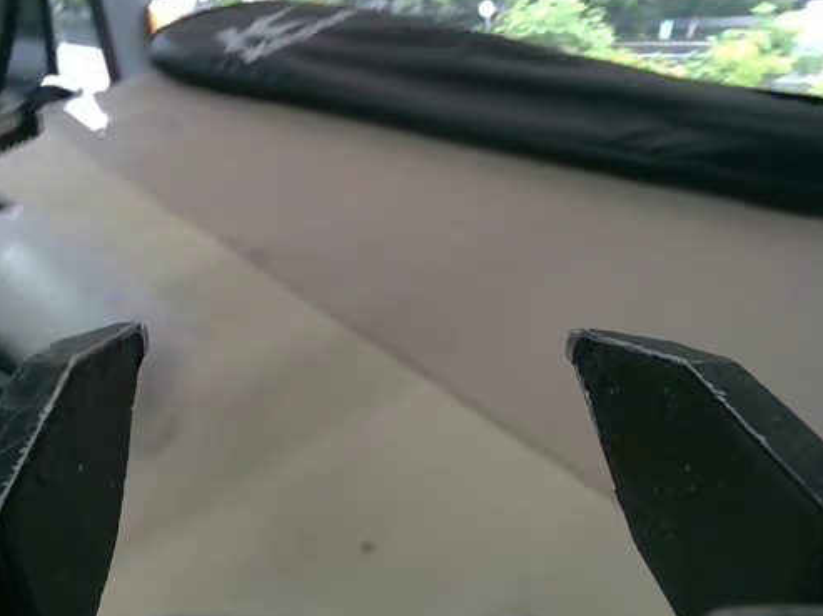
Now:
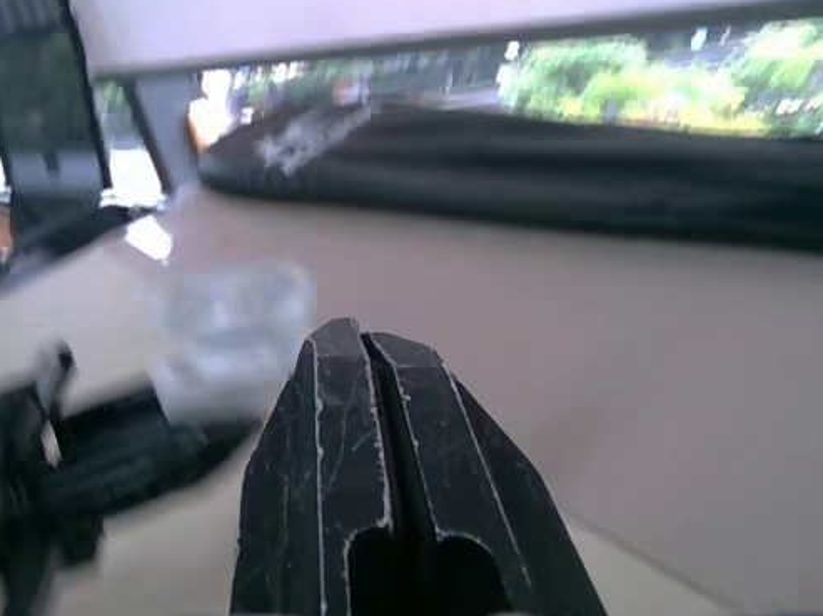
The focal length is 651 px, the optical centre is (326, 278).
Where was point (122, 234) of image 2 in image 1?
[61, 106]
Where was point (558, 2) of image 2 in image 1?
out of view
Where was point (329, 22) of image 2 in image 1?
out of view
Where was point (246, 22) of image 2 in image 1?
out of view
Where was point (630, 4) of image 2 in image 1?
out of view
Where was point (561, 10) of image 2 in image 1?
out of view
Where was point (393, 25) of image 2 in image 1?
out of view
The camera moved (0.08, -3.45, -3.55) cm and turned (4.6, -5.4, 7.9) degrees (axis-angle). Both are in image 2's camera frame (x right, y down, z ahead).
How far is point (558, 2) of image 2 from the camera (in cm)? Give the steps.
Match in image 1: out of view, so can't triangulate
Depth ~ 76.8 cm
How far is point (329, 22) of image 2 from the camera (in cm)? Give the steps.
Match in image 1: out of view, so can't triangulate
Depth ~ 96.6 cm
